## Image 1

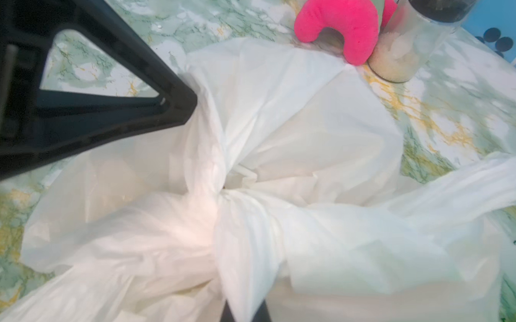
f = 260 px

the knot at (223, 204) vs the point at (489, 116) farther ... point at (489, 116)
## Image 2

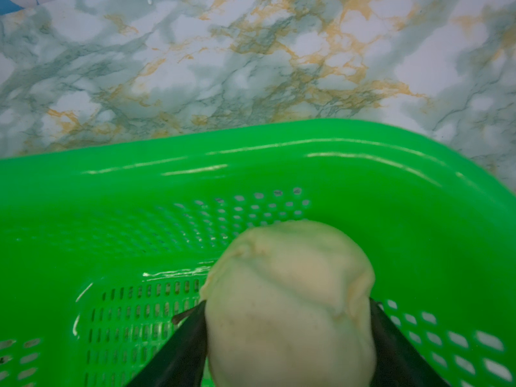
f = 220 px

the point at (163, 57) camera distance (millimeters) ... 203
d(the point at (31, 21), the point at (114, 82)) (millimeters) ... 118
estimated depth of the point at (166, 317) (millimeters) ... 153
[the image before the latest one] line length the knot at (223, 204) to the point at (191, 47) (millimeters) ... 283
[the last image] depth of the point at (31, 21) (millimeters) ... 236
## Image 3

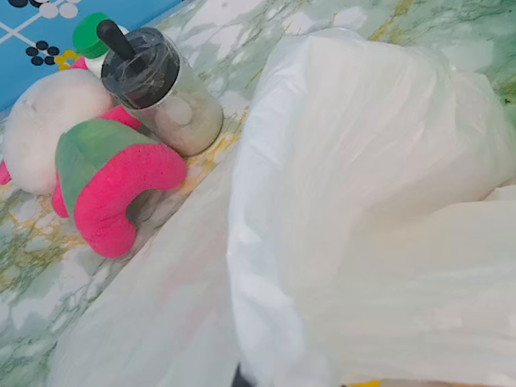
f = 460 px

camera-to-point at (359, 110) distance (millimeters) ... 168
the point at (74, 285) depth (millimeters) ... 446
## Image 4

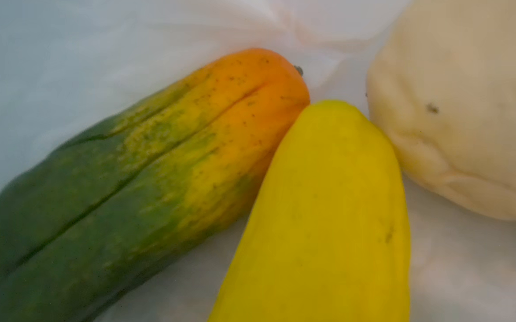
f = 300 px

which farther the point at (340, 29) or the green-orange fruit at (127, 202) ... point at (340, 29)
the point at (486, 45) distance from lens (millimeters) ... 61
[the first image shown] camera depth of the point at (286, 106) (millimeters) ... 121
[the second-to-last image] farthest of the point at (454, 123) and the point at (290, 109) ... point at (454, 123)
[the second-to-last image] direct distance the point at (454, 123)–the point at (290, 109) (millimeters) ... 105
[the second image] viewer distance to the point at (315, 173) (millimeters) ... 72
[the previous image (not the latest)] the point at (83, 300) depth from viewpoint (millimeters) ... 437
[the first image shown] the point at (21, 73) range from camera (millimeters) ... 64
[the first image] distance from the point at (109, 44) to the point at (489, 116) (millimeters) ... 430
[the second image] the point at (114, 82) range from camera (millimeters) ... 206
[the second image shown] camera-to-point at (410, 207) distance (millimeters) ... 66
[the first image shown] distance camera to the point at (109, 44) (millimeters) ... 76
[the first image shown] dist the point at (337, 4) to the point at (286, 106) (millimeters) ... 242
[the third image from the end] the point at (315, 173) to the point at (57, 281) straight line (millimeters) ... 169
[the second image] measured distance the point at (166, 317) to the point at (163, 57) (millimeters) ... 201
